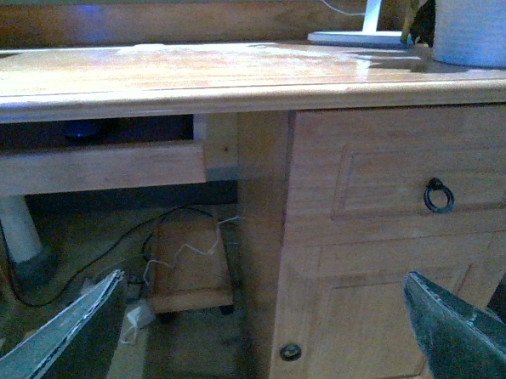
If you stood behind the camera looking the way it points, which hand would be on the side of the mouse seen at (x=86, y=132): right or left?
left
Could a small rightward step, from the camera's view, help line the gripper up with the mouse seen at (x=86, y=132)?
no
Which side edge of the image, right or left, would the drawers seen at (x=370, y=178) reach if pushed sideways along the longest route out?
left
